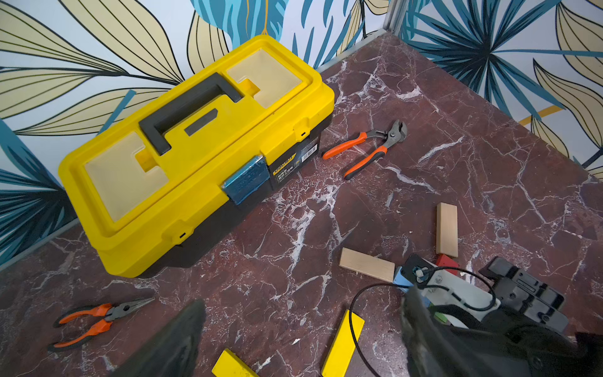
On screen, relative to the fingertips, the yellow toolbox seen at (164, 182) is higher.
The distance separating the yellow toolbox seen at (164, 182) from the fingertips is 22.4 cm.
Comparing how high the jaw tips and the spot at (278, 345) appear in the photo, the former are higher.
